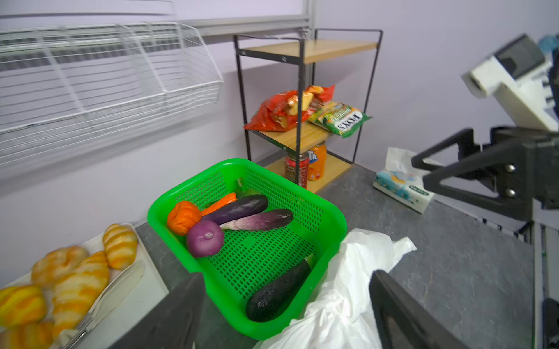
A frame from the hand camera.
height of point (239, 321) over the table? Point (239, 321) is 0.097 m above the table.
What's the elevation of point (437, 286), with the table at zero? Relative to the table, the height of point (437, 286) is 0.000 m.
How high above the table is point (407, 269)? Point (407, 269) is 0.000 m above the table.
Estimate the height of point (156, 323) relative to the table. Point (156, 323) is 0.326 m above the table.
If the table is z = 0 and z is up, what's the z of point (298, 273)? Relative to the table, the height of point (298, 273) is 0.032 m.
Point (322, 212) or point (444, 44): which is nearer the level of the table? The one that's lower is point (322, 212).
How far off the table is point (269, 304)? Measured up from the table, point (269, 304) is at 0.037 m.
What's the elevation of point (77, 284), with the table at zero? Relative to the table, the height of point (77, 284) is 0.042 m.
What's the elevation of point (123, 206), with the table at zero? Measured up from the table, point (123, 206) is at 0.042 m.
